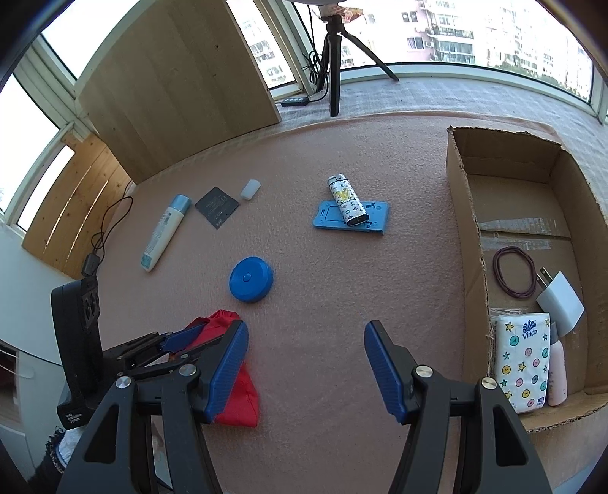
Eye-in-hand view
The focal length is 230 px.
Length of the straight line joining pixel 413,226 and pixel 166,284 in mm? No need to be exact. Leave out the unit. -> 339
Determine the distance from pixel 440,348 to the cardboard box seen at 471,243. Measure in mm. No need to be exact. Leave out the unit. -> 86
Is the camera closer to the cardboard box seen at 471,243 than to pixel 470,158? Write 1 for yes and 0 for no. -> 1
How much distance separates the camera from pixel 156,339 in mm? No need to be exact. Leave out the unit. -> 195
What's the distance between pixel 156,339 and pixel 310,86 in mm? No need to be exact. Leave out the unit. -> 533
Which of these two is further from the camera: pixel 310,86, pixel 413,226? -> pixel 310,86
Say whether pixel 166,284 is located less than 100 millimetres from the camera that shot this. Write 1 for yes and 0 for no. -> 0
